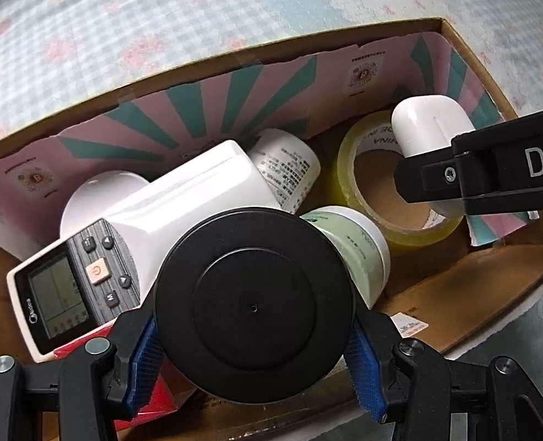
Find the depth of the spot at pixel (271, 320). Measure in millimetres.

78

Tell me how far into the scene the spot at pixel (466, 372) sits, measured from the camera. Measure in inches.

2.8

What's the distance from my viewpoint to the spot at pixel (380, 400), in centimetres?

6.6

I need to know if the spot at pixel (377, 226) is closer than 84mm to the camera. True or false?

False.

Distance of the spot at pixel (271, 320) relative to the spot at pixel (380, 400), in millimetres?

32

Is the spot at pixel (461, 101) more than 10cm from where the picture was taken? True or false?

True.

